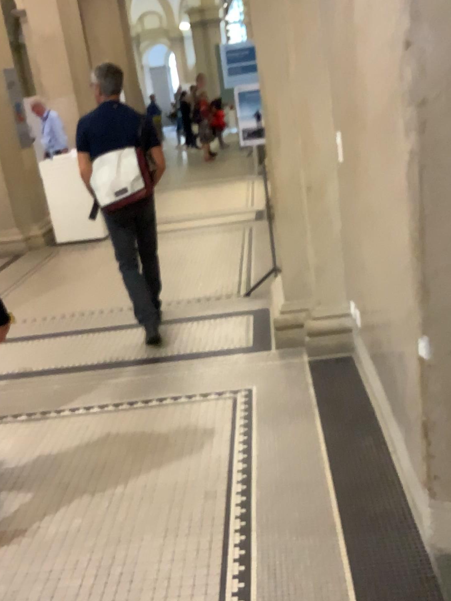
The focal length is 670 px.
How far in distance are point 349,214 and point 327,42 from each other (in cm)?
82

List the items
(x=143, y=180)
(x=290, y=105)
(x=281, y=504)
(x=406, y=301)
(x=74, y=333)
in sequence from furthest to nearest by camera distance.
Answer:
1. (x=74, y=333)
2. (x=143, y=180)
3. (x=290, y=105)
4. (x=281, y=504)
5. (x=406, y=301)

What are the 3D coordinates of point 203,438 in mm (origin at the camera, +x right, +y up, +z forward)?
(-104, -643, 3091)

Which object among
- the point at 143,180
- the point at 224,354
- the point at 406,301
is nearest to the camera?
the point at 406,301

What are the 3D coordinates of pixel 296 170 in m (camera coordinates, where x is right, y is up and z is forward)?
(0.40, 0.73, 3.78)

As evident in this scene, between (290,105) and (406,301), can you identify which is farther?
(290,105)

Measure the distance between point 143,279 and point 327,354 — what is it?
1.41 m

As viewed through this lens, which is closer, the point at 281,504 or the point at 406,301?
the point at 406,301

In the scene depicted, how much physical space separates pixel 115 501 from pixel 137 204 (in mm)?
2279

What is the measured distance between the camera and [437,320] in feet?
6.33

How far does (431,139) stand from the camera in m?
1.78

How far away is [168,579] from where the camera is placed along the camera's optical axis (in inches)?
87.2

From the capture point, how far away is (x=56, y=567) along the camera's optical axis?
7.71 ft

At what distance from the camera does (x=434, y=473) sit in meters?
2.09

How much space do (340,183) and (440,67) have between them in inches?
72.9

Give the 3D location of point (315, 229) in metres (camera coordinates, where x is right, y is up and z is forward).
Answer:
(0.51, 0.40, 3.82)

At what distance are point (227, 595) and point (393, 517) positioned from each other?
660 mm

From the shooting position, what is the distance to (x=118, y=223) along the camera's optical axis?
14.3 ft

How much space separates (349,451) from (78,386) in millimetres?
1758

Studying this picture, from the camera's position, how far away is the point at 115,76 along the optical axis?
4.28 m

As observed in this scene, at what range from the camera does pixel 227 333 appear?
4.40 metres

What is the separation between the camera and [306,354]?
3.90 metres
